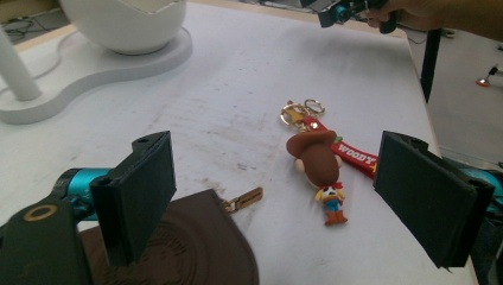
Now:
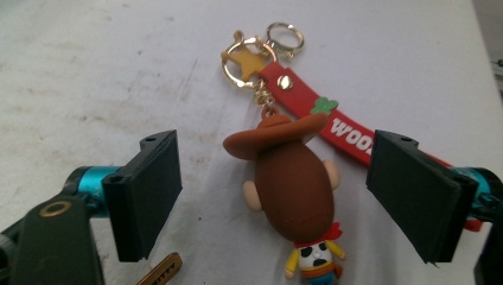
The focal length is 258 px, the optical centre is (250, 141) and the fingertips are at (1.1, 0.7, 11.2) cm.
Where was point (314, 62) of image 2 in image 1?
[330, 120]
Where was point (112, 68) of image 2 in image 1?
[221, 112]
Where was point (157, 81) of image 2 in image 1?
[245, 120]
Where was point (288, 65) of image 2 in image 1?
[316, 118]
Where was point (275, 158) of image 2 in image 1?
[311, 148]
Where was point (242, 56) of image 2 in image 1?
[292, 112]
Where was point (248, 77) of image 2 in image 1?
[295, 122]
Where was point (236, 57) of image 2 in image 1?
[289, 112]
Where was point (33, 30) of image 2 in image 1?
[179, 91]
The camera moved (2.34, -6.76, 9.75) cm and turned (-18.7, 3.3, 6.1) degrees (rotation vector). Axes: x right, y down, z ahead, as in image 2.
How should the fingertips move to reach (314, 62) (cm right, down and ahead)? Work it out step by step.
Match in image 1: (330, 120)
Lens distortion: small
With the camera's turn undone = (330, 120) rotated by (18.7, -3.3, -6.1) degrees = (313, 22)
Shift in y = 22 − 62 = -40 px
Pixels from centre = 22 − 141 = -119 px
Depth = (focal length × move down − pixels from centre × move ahead) / shift = (258 × (-6.76) − (-119) × 9.75) / (-40) = (-1744.08 − (-1160.25)) / (-40) = -583.83 / (-40) = 14.6 cm
Right of the camera = (x − centre x) × depth / focal length = (314 − 250) × 14.6 / 258 = 3.6 cm
Down from the camera = (y − centre y) × depth / focal length = (62 − 141) × 14.6 / 258 = -4.5 cm
From the fingertips = (right, down, depth) − fingertips = (3.6, -4.5, 14.6) − (1.1, 0.7, 11.2) = (2.5, -5.2, 3.4) cm
Between the fingers? no
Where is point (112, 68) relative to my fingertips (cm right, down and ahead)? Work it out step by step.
Match in image 1: (221, 112)
Lens distortion: small
With the camera's turn undone = (221, 112) rotated by (18.7, -3.3, -6.1) degrees = (194, 24)
Shift in x = 194 − 112 = 82 px
Pixels from centre = 194 − 250 = -56 px
Depth = (focal length × move right − pixels from centre × move ahead) / shift = (258 × 2.34 − (-56) × 9.75) / 82 = (603.72 − (-546)) / 82 = 1149.72 / 82 = 14.0 cm
Right of the camera = (x − centre x) × depth / focal length = (112 − 250) × 14.0 / 258 = -7.5 cm
Down from the camera = (y − centre y) × depth / focal length = (68 − 141) × 14.0 / 258 = -4.0 cm
From the fingertips = (right, down, depth) − fingertips = (-7.5, -4.0, 14.0) − (1.1, 0.7, 11.2) = (-8.6, -4.7, 2.8) cm
Between the fingers? no
